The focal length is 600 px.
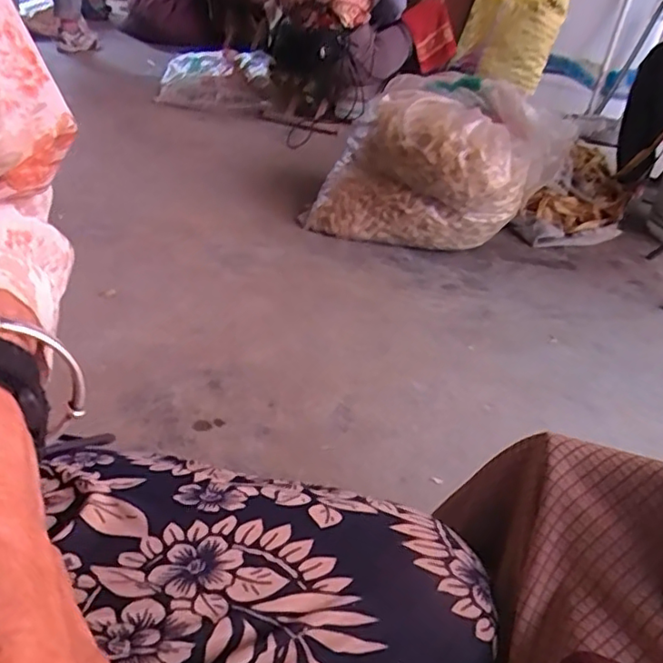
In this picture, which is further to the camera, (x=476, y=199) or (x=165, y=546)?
(x=476, y=199)

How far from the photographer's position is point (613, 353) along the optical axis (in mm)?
1138

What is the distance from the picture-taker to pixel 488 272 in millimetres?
1361

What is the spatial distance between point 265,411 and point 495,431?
342 millimetres

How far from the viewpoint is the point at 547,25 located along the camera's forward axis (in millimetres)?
2182

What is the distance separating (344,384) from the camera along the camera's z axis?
3.041 ft

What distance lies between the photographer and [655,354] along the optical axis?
113.1 cm

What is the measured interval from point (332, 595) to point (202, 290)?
1074 mm

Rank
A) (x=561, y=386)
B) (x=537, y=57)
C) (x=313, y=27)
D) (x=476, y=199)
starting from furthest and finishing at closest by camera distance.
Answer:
(x=537, y=57)
(x=313, y=27)
(x=476, y=199)
(x=561, y=386)

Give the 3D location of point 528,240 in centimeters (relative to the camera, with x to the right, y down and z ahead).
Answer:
(50.6, -23.5, 154.2)

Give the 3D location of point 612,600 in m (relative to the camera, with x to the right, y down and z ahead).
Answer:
(0.115, 0.110, 0.244)

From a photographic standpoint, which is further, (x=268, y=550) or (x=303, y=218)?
(x=303, y=218)

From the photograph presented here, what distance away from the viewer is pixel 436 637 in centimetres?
24.1

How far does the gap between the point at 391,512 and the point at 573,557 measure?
80mm

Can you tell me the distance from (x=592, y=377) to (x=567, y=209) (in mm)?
738

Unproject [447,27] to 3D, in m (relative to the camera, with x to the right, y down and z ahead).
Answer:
(0.444, -1.166, 2.301)

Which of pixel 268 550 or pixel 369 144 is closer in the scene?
pixel 268 550

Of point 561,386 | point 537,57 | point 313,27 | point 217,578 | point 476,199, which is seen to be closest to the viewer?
point 217,578

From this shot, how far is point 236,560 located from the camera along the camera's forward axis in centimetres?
24.2

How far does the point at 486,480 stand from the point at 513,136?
1.270 metres

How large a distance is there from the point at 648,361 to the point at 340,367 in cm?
60.2

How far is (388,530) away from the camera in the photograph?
0.856 ft

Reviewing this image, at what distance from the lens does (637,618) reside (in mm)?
237
